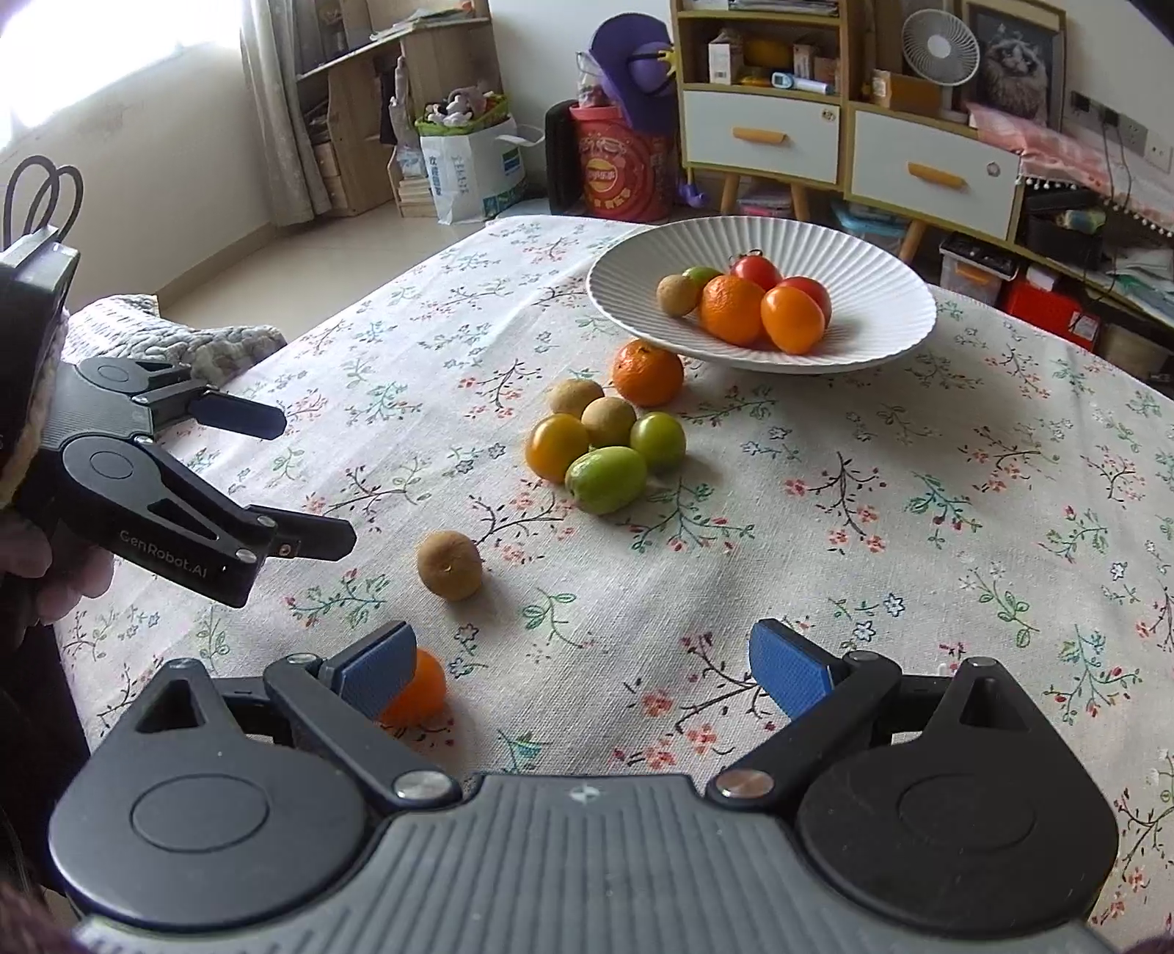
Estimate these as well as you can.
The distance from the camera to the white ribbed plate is 28.1 cm.
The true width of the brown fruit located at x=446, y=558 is 2.5 cm.
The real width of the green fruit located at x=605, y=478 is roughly 3.3 cm.
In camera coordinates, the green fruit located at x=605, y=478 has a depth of 22.5 cm.
